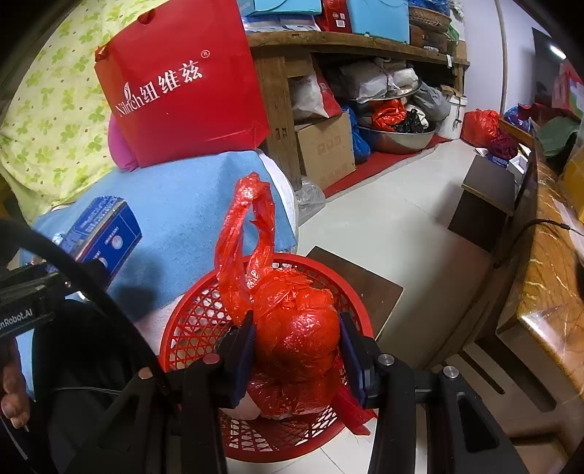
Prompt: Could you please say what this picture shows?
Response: It shows a cluttered room seen from a gripper's camera, with a knotted red plastic bag in front of a red basket beside a bed.

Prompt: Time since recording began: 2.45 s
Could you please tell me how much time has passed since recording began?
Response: 2.45 s

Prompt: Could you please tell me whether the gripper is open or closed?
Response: The gripper looks closed around the red plastic bag.

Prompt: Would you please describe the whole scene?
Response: A bed with a light blue cover stands on the left, with a large red bag and a blue and white box on it. A red basket sits on the pale floor near the middle, with a knotted red plastic bag in front of it. Behind are wooden shelves holding bags, a cardboard box and a metal basin, and there is a wooden table on the right.

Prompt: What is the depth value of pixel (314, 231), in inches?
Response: Around 31.8 inches.

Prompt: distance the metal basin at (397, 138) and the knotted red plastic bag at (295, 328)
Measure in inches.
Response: They're about 47.6 inches apart.

